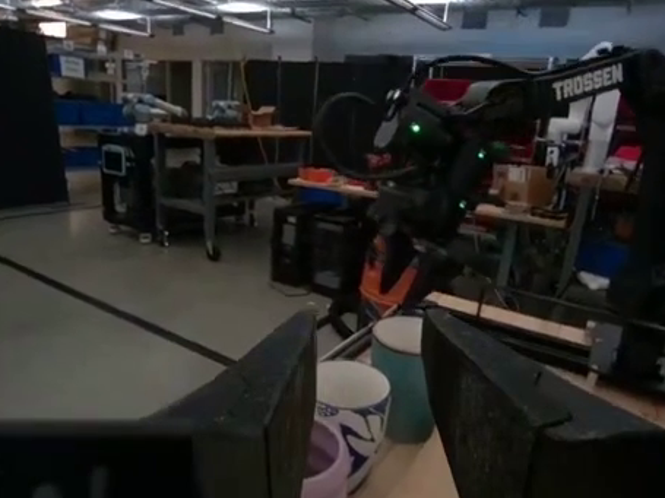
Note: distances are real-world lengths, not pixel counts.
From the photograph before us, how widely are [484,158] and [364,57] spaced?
4989 mm

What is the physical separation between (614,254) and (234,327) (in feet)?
6.984

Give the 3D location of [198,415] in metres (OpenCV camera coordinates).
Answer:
(-0.017, 0.021, 0.061)

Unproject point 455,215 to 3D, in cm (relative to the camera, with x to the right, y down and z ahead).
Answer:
(13.4, -3.7, 51.7)

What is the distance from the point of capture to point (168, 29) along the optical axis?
5.242m

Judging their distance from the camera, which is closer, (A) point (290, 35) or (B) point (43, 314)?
(B) point (43, 314)

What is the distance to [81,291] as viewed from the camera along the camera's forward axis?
9.766ft

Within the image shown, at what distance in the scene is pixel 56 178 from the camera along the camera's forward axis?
470.7cm

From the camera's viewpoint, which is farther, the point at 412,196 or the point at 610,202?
the point at 610,202

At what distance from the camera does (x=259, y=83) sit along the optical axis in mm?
4938

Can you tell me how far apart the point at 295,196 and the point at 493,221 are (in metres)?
1.452

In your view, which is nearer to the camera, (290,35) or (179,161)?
(179,161)

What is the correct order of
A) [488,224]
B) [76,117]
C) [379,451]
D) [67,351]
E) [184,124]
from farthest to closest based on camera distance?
[76,117] → [184,124] → [488,224] → [67,351] → [379,451]

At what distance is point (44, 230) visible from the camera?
4185mm

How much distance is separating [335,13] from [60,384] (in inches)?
177.49

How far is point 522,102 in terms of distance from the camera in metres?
0.494

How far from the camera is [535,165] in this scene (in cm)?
278.1

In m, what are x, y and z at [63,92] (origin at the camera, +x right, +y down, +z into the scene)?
(-2.841, -1.652, 4.980)

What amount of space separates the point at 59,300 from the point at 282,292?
137.7 cm

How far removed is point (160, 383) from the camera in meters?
2.103

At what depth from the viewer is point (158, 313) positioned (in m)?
2.805

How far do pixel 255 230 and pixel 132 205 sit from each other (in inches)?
45.77

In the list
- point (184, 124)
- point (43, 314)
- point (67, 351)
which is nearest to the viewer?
point (67, 351)
